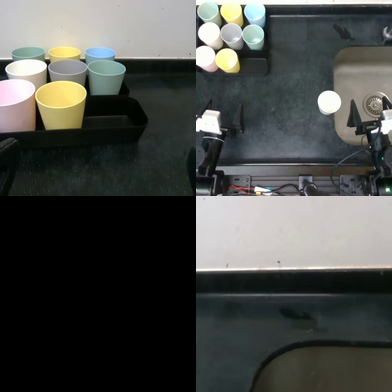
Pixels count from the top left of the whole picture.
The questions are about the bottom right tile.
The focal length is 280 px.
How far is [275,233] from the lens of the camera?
0.474 metres

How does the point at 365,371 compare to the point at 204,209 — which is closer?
the point at 365,371

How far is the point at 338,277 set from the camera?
476mm

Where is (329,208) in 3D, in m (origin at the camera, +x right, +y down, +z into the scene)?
(0.055, -0.135, 0.444)

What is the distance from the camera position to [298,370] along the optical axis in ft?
1.102

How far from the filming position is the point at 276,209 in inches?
17.89

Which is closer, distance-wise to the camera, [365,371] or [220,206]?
[365,371]

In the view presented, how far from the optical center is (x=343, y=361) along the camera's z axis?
0.345 m

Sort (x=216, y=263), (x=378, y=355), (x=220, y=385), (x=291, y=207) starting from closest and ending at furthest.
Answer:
(x=220, y=385) → (x=378, y=355) → (x=291, y=207) → (x=216, y=263)

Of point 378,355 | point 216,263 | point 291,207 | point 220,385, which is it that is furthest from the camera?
point 216,263

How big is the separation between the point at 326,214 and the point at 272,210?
3.48 inches

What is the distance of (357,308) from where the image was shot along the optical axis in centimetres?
44.4

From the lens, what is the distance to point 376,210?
43.7cm

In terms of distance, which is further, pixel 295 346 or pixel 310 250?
pixel 310 250

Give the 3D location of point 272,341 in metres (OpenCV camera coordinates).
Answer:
(-0.030, 0.066, 0.385)

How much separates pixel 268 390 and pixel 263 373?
0.095 feet

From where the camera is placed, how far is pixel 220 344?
1.272ft

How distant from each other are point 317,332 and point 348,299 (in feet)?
0.345

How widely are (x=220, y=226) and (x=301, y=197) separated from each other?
14.9 cm

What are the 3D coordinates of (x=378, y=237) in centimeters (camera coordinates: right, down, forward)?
(13.5, -9.1, 45.4)

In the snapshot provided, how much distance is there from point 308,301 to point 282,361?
0.148 metres

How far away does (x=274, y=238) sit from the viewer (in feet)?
1.568

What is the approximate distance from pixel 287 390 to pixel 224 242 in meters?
0.296
